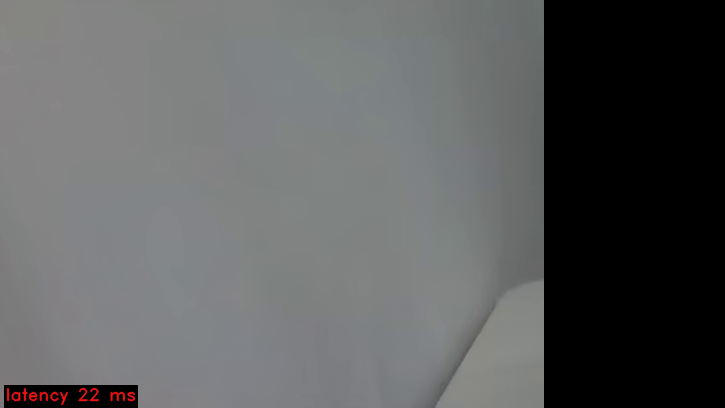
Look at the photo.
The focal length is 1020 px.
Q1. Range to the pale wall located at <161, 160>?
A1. 44.6 centimeters

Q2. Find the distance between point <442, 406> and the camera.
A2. 65.7 centimeters

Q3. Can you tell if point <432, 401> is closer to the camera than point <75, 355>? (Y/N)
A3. N

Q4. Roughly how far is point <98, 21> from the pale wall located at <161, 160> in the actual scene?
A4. 6.6 centimeters

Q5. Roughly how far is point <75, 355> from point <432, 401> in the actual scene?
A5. 34.7 centimeters

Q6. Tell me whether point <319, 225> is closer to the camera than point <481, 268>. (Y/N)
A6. Y

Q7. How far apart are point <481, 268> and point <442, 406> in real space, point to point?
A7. 15.3 centimeters

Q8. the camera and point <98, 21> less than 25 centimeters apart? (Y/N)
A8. N

